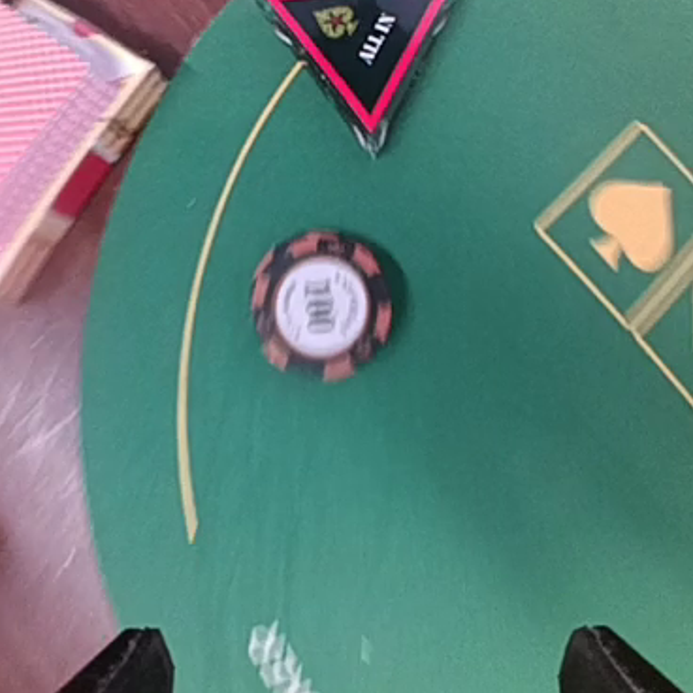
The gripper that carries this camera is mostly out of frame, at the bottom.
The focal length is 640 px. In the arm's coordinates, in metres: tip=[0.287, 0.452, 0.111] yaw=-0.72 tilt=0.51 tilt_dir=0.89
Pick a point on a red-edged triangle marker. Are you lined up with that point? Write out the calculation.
Red-edged triangle marker: at (366, 36)
Going straight down, the gripper lands at: (372, 541)
Offset right in the image ≈ 0.002 m
Offset up in the image ≈ 0.154 m
Image right, in the arm's axes = (cos(yaw), sin(yaw)) = (cos(-0.72), sin(-0.72)) = (0.752, -0.659)
Image up, in the arm's axes = (-sin(yaw), cos(yaw)) = (0.659, 0.752)
Move = offset right · image right + offset up · image up = 0.002 · (0.752, -0.659) + 0.154 · (0.659, 0.752) = (0.103, 0.114) m
Target = tip + move = (0.287, 0.452) + (0.103, 0.114) = (0.390, 0.566) m
Distance to move = √(0.103² + 0.114²) = 0.154 m
Lined up (within 0.02 m)? 0.154 ≥ 0.02, so no
